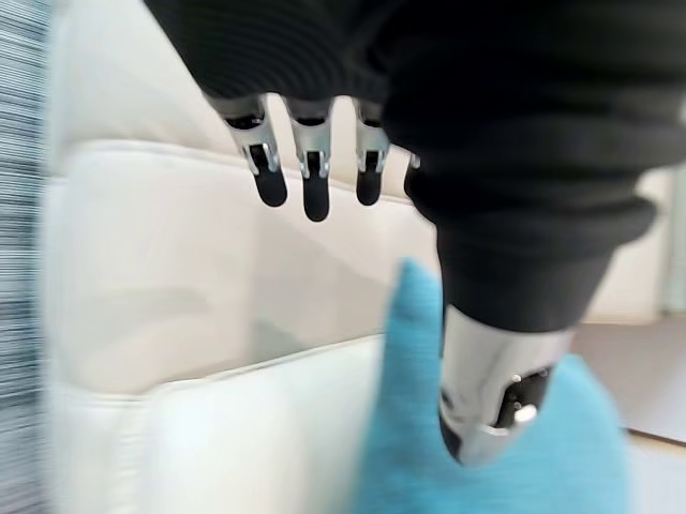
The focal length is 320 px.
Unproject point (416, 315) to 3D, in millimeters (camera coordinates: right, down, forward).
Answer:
(40, 31, 205)

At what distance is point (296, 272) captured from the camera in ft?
1.106

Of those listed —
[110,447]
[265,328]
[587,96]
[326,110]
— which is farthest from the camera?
[265,328]

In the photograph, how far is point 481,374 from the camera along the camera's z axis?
70 millimetres

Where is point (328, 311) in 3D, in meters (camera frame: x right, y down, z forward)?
(-0.029, 0.052, 0.372)

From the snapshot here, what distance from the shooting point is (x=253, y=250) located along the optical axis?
300mm

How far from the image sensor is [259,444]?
0.763ft

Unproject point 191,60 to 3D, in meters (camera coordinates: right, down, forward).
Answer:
(-0.035, -0.045, 0.071)

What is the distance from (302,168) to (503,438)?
0.464 feet

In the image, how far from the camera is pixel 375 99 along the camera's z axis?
70 millimetres

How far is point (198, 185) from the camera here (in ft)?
0.879

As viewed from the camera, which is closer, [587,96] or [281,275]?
[587,96]

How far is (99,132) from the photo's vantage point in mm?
249

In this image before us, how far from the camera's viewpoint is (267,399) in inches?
10.51

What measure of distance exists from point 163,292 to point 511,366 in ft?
0.840

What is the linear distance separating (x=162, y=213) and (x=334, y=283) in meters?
0.189

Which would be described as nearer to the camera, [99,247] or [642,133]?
[642,133]

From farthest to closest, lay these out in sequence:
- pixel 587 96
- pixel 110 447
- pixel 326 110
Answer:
pixel 110 447 > pixel 326 110 > pixel 587 96

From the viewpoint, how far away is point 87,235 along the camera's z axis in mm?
239

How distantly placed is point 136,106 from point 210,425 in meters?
0.247

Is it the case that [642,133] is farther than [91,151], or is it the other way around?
[91,151]

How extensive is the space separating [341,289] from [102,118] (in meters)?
0.266

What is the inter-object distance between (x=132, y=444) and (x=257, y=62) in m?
0.262
